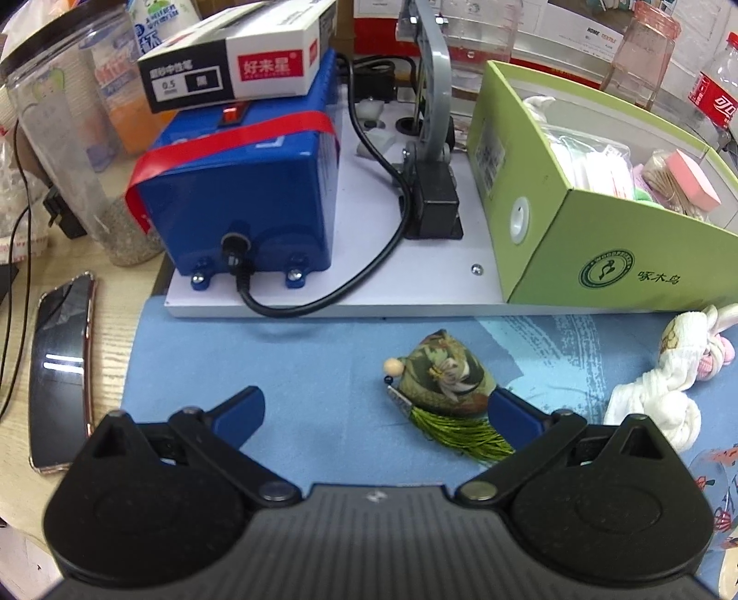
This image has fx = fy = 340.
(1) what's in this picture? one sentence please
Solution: a black gripper reaches over a cluttered table toward a small patterned pouch with a green tassel, with a phone, a blue box, a green box of odds and ends and some jars around it.
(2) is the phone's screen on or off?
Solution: off, it's dark
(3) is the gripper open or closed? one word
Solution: open
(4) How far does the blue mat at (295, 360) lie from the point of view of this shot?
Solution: The depth is 18.7 centimetres.
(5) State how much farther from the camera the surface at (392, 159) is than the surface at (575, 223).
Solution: About 12.4 centimetres further away.
